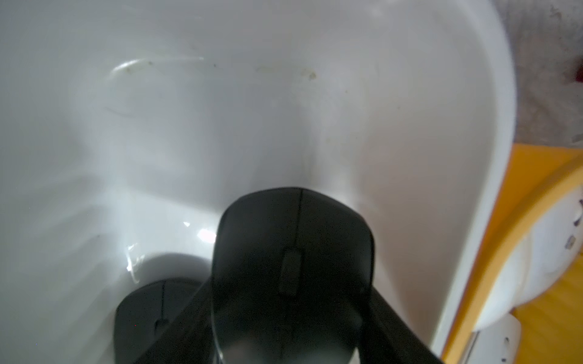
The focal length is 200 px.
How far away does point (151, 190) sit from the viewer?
4.19 inches

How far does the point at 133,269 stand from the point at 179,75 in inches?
4.18

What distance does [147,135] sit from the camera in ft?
0.320

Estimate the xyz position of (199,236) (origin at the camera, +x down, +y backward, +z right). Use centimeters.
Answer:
(3.5, -12.2, -5.3)

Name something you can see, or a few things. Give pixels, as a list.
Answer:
- white storage box [466,157]
- black mouse [293,227]

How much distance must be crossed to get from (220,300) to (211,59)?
9.3 cm

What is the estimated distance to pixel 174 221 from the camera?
0.116 metres

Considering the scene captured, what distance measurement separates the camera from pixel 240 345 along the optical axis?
0.070 m

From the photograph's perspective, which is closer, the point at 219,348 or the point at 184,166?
the point at 219,348

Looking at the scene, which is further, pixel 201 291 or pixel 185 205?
pixel 185 205

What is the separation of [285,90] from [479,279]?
10.7 centimetres

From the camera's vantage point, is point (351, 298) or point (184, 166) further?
point (184, 166)

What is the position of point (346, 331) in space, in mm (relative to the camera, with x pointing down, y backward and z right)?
(51, -70, 20)

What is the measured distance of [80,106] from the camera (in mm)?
88

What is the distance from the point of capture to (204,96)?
97mm

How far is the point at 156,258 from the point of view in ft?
0.396

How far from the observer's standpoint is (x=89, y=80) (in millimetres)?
86

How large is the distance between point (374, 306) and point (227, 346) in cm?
5.3
